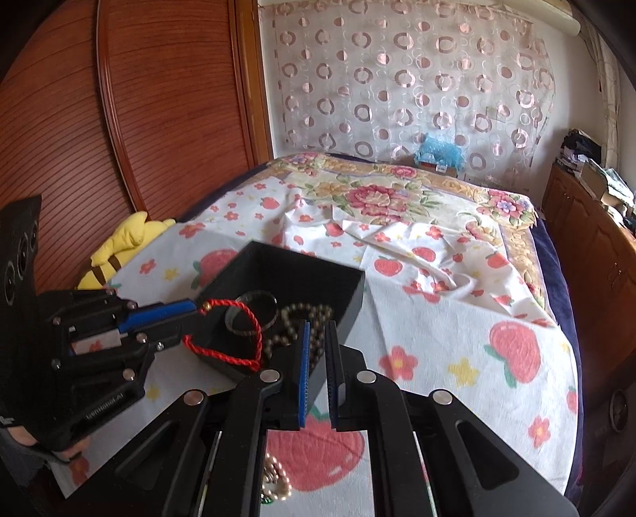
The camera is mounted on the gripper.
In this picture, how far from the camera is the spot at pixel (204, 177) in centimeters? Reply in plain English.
Relative to the camera, the spot at pixel (204, 177) sits at a depth of 100.0 centimetres.
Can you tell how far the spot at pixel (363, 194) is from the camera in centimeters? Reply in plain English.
From the lens, the spot at pixel (363, 194) is about 103.0 centimetres away.
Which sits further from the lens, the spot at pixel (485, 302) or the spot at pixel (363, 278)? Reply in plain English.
When the spot at pixel (363, 278) and the spot at pixel (485, 302) are compared by camera distance, the farther is the spot at pixel (485, 302).
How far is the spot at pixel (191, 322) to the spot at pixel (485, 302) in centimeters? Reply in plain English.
Between the spot at pixel (191, 322) and the spot at pixel (485, 302), the distance is 56.9 centimetres.
